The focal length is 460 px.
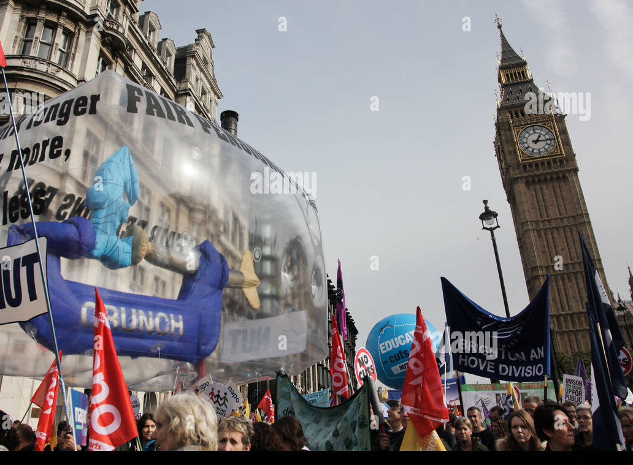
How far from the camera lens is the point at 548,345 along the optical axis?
365 inches

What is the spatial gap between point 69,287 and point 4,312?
1.12m

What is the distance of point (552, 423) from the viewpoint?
415cm

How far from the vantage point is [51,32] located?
2202cm

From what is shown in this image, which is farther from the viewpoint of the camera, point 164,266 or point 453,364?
point 453,364

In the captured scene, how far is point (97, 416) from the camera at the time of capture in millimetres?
4052

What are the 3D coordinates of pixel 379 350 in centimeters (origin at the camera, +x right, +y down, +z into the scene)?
(298, 568, 2287)

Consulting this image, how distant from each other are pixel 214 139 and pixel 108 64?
21126 mm

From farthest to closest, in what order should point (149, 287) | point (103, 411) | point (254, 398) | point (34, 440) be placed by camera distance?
1. point (254, 398)
2. point (149, 287)
3. point (34, 440)
4. point (103, 411)

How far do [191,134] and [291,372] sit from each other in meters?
5.26

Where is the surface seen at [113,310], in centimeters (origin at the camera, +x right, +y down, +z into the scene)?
(-287, 110, 638)

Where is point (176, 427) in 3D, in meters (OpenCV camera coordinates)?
(-0.99, 1.37, 3.24)

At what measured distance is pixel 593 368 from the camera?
17.9 ft

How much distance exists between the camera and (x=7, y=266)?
6.43 meters

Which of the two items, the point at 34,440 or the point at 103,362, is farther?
the point at 34,440

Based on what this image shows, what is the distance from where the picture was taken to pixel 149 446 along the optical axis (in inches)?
250

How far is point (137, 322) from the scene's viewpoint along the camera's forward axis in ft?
21.4

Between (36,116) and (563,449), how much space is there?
349 inches

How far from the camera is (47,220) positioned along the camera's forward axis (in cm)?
644

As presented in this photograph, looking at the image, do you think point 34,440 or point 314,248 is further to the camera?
point 314,248

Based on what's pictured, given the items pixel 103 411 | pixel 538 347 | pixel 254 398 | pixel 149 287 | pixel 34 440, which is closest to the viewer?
pixel 103 411

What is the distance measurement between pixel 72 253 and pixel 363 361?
7.99 m

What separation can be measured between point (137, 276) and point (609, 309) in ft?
22.5
